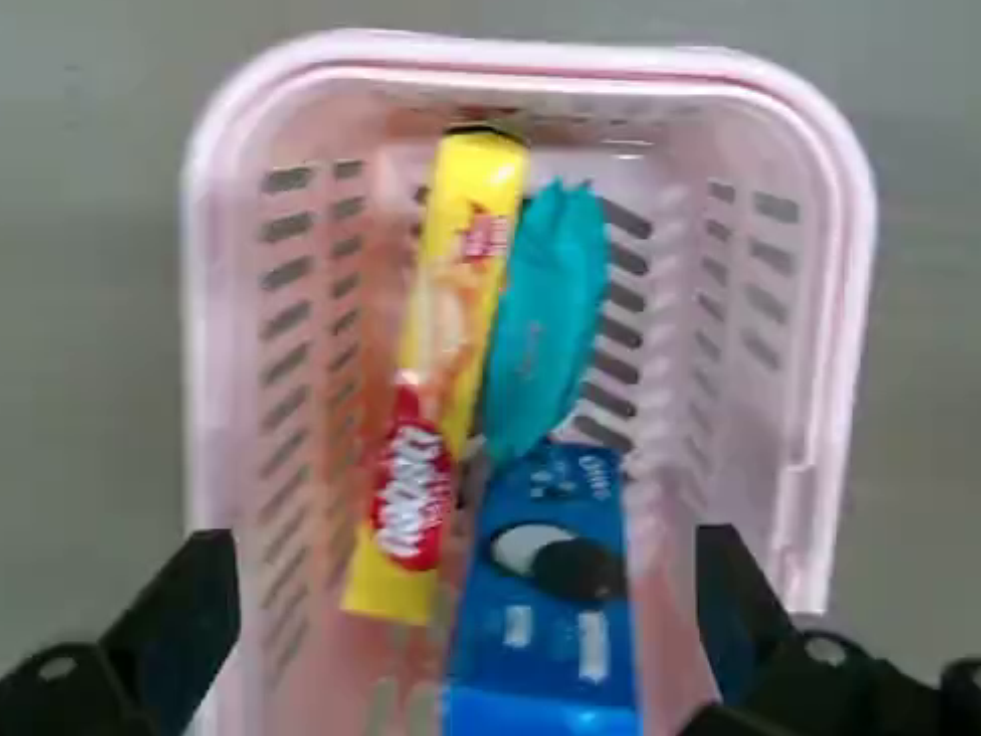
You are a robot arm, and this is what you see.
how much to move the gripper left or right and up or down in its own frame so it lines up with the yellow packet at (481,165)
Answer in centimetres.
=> 0.5cm left, 7.3cm up.
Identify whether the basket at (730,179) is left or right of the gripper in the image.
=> Right.
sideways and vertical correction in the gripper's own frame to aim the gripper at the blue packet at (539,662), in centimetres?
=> 1.5cm right, 7.8cm down.
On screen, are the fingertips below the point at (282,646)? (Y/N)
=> N.
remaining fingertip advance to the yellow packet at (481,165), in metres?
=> Approximately 0.131m.
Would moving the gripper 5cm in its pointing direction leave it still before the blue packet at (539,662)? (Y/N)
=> Y.
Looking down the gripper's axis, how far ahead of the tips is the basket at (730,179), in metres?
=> Approximately 0.164m.
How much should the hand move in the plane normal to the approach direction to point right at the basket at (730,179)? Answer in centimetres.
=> 9.3cm right, 6.8cm up.
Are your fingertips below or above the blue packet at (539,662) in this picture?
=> Above.
